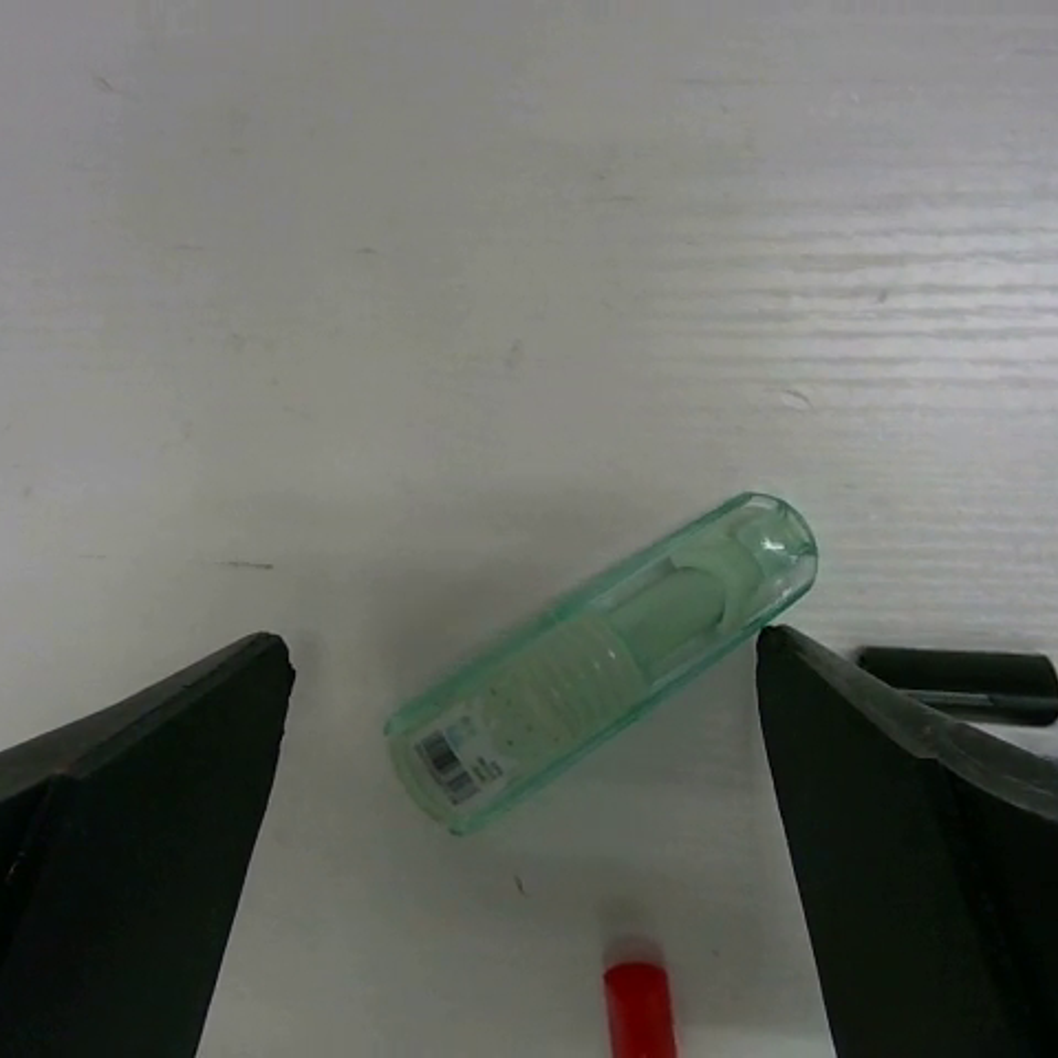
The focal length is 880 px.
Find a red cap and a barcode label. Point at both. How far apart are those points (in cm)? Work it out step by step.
Red cap: at (638, 986), depth ≈ 16.5 cm
Barcode label: at (437, 750), depth ≈ 17.1 cm
Offset in the image plane ≈ 5.9 cm
Depth offset = 17.1 - 16.5 = 0.6 cm
Total distance = sqrt(offset in the image plane^2 + depth offset^2) = sqrt(5.9^2 + 0.6^2) = 5.9 cm
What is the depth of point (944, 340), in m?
0.151
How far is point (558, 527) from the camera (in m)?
0.165
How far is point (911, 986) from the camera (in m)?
0.086
